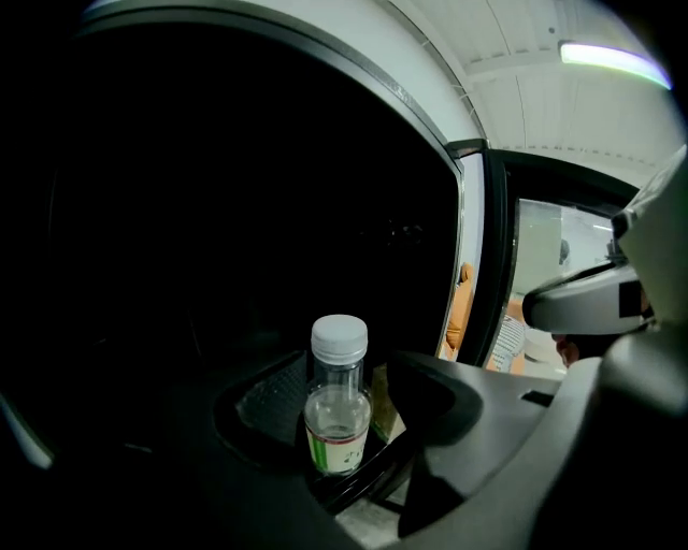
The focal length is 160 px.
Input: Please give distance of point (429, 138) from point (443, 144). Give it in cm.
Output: Straight line: 3.5 centimetres.
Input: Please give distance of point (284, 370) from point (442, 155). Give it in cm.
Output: Straight line: 20.4 centimetres.
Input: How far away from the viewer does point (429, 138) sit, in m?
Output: Looks like 0.103 metres.
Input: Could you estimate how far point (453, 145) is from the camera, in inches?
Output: Point (453, 145) sits about 5.3 inches away.
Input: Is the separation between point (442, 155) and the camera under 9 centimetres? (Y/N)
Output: N
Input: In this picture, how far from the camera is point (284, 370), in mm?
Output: Somewhere near 61 millimetres.
